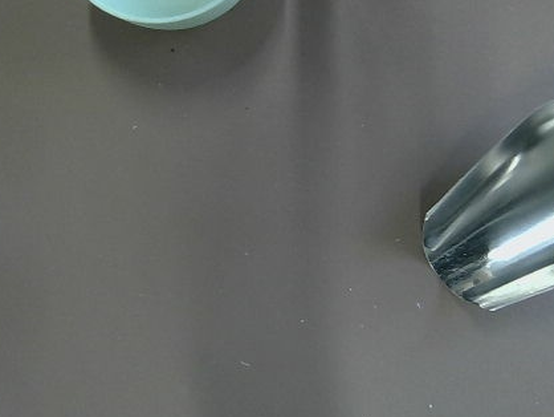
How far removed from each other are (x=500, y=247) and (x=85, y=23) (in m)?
0.32

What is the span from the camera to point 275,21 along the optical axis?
0.41 meters

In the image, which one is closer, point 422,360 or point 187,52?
point 422,360

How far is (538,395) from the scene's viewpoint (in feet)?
1.21

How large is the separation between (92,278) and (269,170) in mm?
141

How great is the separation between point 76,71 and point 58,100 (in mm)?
23

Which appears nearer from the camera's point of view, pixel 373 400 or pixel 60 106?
pixel 373 400

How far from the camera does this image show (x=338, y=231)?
39.5 centimetres

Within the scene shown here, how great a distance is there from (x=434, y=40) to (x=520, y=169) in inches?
4.06

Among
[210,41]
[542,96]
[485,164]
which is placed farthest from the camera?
[210,41]

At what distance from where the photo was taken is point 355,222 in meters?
0.39

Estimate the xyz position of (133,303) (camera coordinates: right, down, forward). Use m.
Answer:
(-0.096, 0.063, 0.413)

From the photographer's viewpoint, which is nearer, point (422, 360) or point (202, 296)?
point (422, 360)

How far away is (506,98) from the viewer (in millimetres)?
386

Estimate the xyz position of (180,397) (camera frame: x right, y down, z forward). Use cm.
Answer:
(-6.3, 12.4, 40.3)

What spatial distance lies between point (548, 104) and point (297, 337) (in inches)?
8.17

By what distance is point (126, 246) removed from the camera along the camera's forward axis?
41.6cm

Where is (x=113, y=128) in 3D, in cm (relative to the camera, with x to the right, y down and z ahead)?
(-11.2, -5.5, 42.4)

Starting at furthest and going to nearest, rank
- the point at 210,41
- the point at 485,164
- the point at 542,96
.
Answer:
1. the point at 210,41
2. the point at 542,96
3. the point at 485,164

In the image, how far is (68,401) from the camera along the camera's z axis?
414 millimetres

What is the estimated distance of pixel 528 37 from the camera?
0.39 metres

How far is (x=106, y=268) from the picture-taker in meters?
0.42

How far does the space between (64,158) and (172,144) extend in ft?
0.25
